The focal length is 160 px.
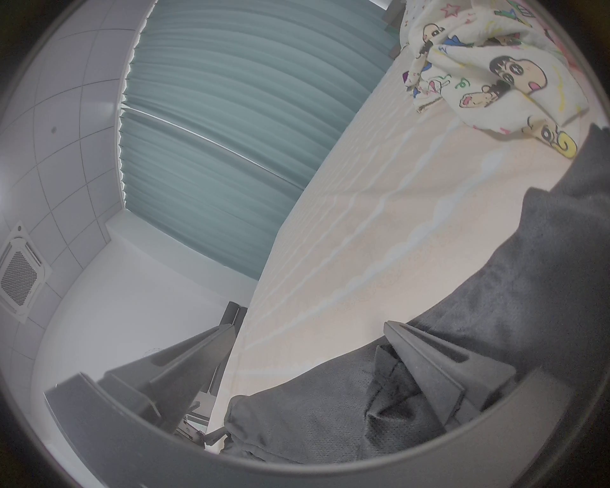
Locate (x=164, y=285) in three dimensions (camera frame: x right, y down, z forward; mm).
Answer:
(-1791, 534, 1680)

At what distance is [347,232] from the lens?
240mm

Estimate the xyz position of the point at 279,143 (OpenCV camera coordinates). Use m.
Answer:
(-0.223, -0.868, 1.290)

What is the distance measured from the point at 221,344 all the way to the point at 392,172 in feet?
0.81

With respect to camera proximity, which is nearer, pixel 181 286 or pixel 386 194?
pixel 386 194

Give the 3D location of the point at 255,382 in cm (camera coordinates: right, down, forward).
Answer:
(-10.3, 28.8, 27.2)

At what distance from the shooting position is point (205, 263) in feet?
7.17

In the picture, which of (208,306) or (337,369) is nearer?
(337,369)

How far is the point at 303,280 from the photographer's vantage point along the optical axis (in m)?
0.32

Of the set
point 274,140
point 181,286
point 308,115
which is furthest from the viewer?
point 181,286

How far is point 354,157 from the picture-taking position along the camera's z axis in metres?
0.39

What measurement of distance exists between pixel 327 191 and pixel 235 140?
129.6 cm

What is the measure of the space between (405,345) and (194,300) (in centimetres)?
240.8

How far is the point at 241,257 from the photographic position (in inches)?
88.74

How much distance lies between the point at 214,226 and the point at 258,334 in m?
1.83

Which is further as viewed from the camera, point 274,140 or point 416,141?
point 274,140

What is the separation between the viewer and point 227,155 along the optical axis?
4.475ft

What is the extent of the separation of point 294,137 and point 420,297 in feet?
4.90

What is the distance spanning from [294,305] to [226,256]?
2228 millimetres

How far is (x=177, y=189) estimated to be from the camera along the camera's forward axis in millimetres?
1576

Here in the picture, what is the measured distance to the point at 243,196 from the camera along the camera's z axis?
165.3cm

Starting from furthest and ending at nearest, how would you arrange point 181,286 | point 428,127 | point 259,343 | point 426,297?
1. point 181,286
2. point 259,343
3. point 428,127
4. point 426,297

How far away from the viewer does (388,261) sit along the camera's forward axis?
0.14 m
